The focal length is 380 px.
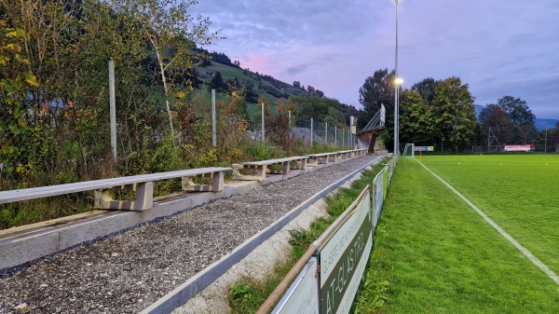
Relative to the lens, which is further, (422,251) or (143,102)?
(143,102)

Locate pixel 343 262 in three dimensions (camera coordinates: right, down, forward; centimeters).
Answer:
(51, 84, 300)

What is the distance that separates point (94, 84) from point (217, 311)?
4.59 meters

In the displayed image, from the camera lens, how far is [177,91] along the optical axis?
27.1 feet

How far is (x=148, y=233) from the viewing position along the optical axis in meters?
4.79

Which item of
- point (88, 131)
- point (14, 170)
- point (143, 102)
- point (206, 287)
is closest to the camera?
point (206, 287)

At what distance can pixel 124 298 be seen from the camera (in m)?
3.00

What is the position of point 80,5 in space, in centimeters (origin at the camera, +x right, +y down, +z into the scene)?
(-345, -263, 655)

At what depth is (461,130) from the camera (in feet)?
221

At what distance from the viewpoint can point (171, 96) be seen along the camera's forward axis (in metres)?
8.01

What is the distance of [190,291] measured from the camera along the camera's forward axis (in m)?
3.17

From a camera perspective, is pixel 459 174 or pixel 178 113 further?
pixel 459 174

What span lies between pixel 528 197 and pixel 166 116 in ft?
34.2

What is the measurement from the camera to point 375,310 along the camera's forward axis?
12.6ft

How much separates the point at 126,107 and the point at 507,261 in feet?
21.7

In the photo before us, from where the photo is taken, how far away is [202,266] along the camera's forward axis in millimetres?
3682

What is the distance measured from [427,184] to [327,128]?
41.5 feet

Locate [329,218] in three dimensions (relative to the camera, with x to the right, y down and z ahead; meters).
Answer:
(0.95, 1.17, 7.21)

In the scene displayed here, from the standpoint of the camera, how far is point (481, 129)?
74.8m

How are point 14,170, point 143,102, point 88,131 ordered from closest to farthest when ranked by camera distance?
point 14,170, point 88,131, point 143,102

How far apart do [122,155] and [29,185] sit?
1.82m

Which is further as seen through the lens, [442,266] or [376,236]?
[376,236]

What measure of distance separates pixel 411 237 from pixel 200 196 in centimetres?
382
